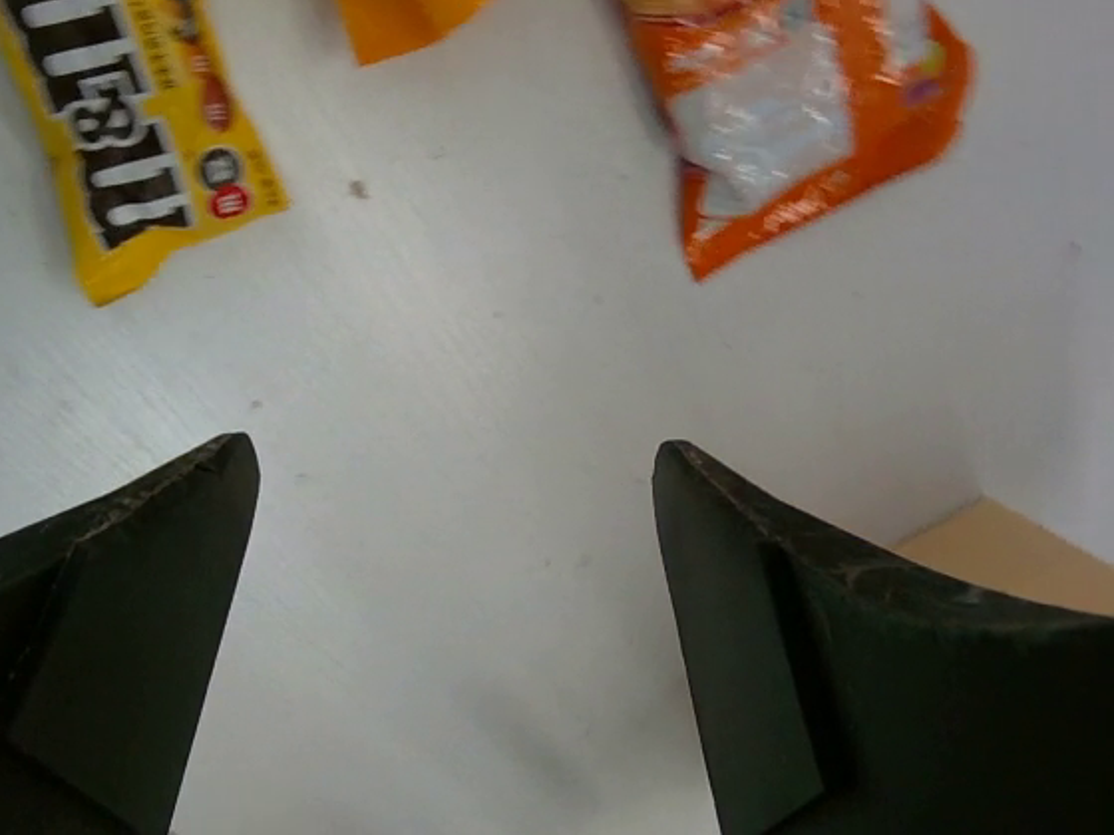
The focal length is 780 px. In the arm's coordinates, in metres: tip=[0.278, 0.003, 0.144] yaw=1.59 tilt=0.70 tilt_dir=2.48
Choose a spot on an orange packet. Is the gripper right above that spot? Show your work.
Orange packet: pixel (808, 80)
Where the gripper would land: (284, 293)
Gap right in the picture ≈ 0.175 m
Gap up in the picture ≈ 0.066 m
Picture right, in the arm's axes = (cos(yaw), sin(yaw)) = (cos(1.59), sin(1.59)) = (-0.019, 1.000)
Picture up, in the arm's axes = (-sin(yaw), cos(yaw)) = (-1.000, -0.019)
Move = gap right × picture right + gap up × picture up = 0.175 × (-0.019, 1.000) + 0.066 × (-1.000, -0.019) = (-0.069, 0.174) m
New position = tip + move = (0.278, 0.003) + (-0.069, 0.174) = (0.209, 0.177) m
Length of the move = √((-0.069)² + 0.174²) = 0.187 m
Lined up (within 0.02 m)? 0.187 ≥ 0.02, so no
